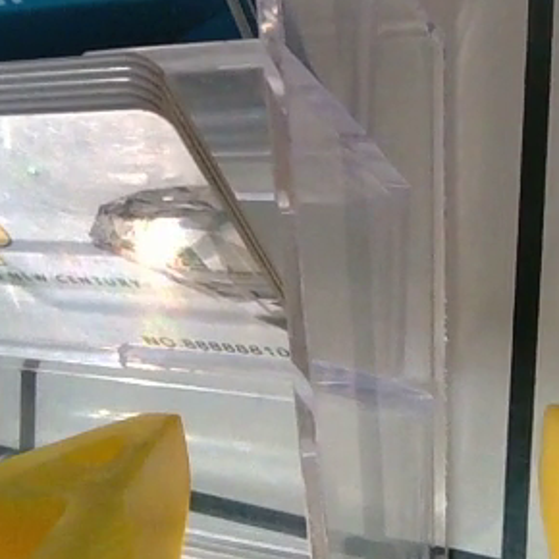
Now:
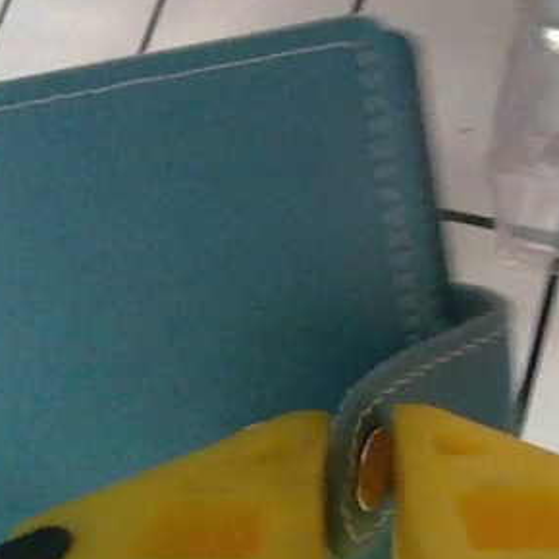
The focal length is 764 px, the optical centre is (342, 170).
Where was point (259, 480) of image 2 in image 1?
on the gripper
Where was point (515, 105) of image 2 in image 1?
out of view
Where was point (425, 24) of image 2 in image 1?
out of view
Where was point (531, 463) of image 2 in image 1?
on the gripper
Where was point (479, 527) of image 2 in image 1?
on the gripper
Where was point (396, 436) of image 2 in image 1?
on the gripper
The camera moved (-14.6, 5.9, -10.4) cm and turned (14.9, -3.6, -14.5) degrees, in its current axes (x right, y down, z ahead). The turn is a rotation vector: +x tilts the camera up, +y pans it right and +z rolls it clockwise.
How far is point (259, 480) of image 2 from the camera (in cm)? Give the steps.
Match in image 1: it moves with the camera, so can't triangulate
Estimated depth ≈ 7.2 cm
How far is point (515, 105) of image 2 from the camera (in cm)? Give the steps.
Match in image 1: out of view, so can't triangulate
Estimated depth ≈ 26.7 cm
